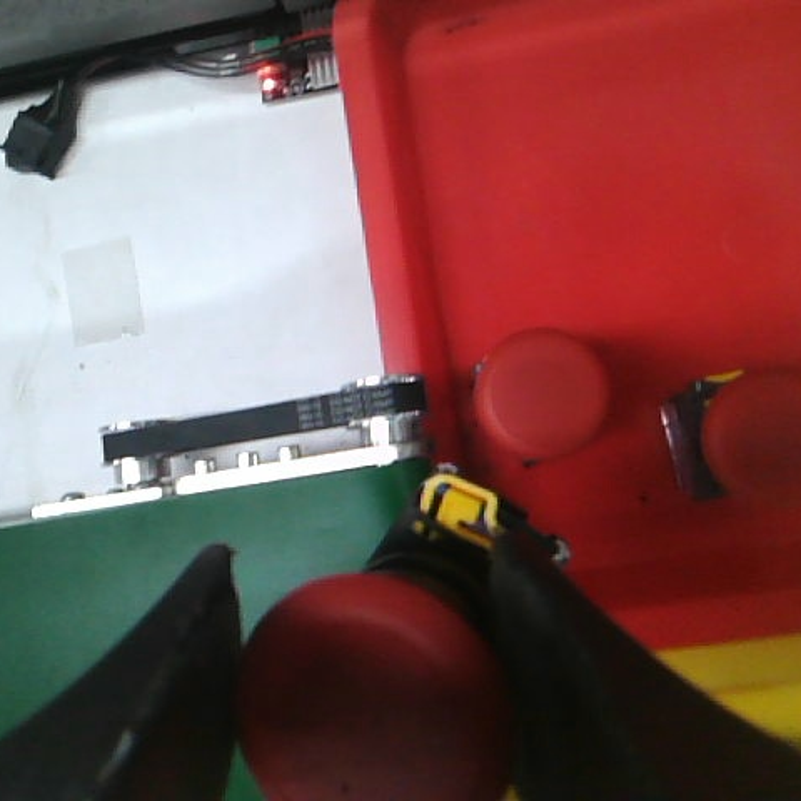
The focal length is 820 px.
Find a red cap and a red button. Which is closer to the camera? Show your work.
Red cap: at (374, 693), depth ~ 9.5 cm
Red button: at (775, 426), depth ~ 22.4 cm
Depths: 9.5 < 22.4
Closer: red cap
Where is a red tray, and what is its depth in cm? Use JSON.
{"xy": [656, 179], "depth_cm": 31.1}
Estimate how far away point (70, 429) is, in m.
0.34
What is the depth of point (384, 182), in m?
0.29
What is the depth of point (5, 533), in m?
0.26
